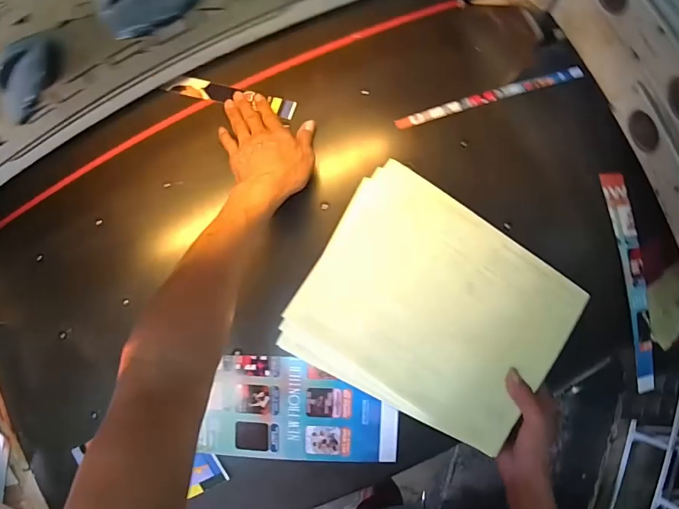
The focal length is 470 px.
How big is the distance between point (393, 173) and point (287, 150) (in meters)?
0.124

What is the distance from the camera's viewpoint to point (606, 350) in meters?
1.303

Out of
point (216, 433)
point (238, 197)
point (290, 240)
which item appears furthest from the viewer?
point (290, 240)

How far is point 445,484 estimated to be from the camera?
133.2 centimetres

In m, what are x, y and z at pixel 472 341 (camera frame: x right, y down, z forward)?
(0.144, 0.092, 0.485)

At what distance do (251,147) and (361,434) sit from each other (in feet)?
1.209

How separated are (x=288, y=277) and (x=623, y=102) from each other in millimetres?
489

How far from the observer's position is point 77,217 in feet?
1.935

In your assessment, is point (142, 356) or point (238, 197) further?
point (238, 197)

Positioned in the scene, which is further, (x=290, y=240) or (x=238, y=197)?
(x=290, y=240)

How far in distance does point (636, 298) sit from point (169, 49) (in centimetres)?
61.2

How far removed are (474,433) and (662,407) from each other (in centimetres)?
135.4

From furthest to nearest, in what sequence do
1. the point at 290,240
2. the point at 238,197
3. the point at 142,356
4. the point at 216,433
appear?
the point at 290,240 > the point at 216,433 > the point at 238,197 > the point at 142,356

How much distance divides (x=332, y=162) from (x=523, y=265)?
0.896 feet

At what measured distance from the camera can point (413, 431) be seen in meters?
0.539

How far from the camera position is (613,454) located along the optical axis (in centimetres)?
133.6

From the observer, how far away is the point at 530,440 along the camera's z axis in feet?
1.451

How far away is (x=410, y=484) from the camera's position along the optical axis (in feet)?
4.428

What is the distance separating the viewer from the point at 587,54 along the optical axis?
18.77 inches

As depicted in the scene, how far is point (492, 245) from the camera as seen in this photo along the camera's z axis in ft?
1.646

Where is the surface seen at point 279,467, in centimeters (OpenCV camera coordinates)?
(-7.4, 26.4, 53.5)

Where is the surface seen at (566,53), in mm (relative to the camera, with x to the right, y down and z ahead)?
(341, -301, 594)

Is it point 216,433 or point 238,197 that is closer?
point 238,197
